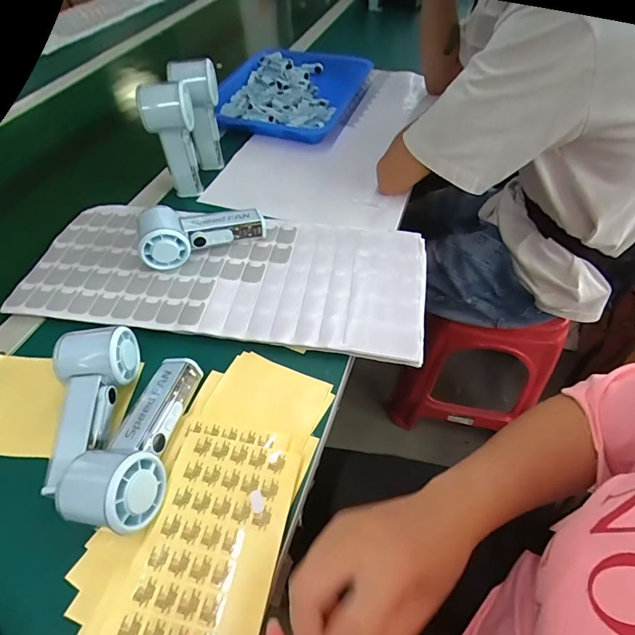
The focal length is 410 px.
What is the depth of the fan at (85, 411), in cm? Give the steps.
Opposite edges: (66, 333), (53, 496)
Real size ≈ 15.0 cm
Size in pixels = √((66 − 53)² + (496 − 333)²) = 164 px
Depth = focal length × real size / size in pixels = 410 × 15.0 / 164 = 37.5 cm
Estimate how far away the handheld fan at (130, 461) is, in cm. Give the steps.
Opposite edges: (175, 358), (119, 534)
Real size ≈ 15.7 cm
Size in pixels = √((175 − 119)² + (534 − 358)²) = 185 px
Depth = focal length × real size / size in pixels = 410 × 15.7 / 185 = 34.8 cm
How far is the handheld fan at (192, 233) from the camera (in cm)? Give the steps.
Opposite edges: (137, 234), (266, 234)
Real size ≈ 16.3 cm
Size in pixels = 266 − 137 = 129 px
Depth = focal length × real size / size in pixels = 410 × 16.3 / 129 = 51.8 cm
